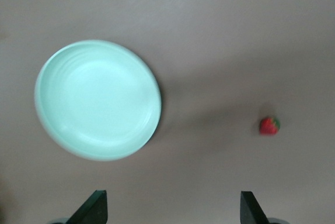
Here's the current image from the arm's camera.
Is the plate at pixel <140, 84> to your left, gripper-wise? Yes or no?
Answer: Yes
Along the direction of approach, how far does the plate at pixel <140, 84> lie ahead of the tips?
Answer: 217 mm
